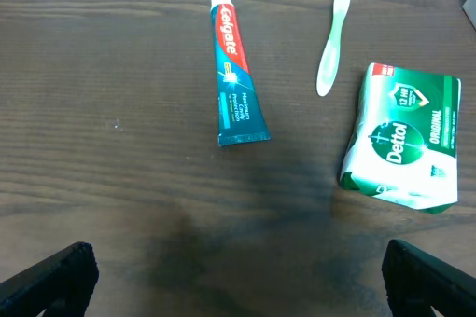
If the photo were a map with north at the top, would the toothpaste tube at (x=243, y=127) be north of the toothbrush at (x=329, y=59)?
No
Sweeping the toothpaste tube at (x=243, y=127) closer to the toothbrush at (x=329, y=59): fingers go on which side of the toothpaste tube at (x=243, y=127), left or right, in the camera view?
Left
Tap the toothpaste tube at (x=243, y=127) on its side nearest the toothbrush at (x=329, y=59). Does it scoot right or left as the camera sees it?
Left
